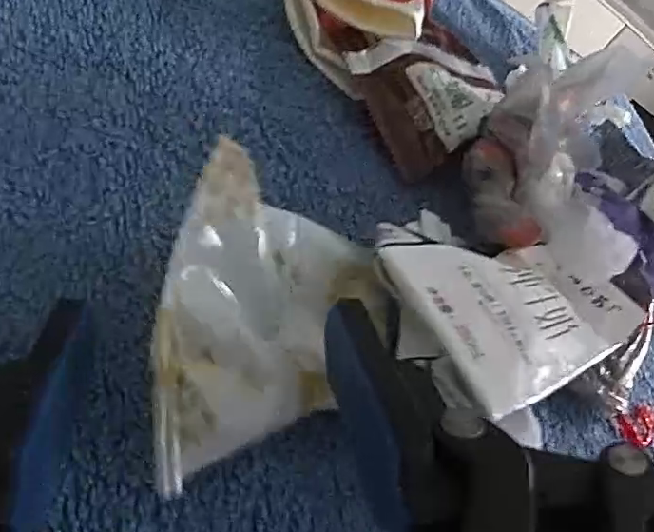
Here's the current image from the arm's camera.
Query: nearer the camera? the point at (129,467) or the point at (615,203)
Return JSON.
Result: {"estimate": "point at (129,467)"}
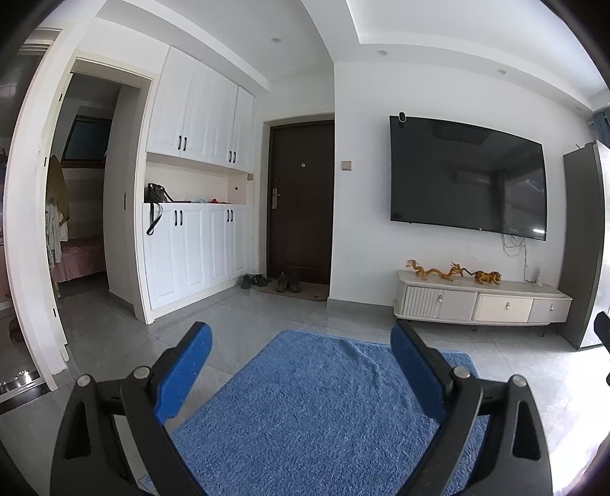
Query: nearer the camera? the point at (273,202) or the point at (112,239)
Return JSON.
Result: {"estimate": "point at (112,239)"}
